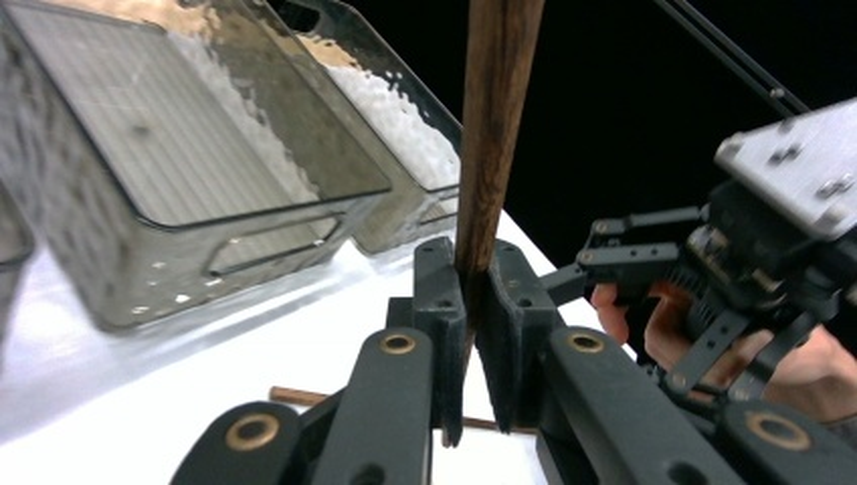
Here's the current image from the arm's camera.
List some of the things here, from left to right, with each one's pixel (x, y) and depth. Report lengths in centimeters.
clear plastic bin: [17, 245], 12.7 cm
clear plastic bin: [170, 156], 28.0 cm
clear plastic bin: [397, 118], 47.7 cm

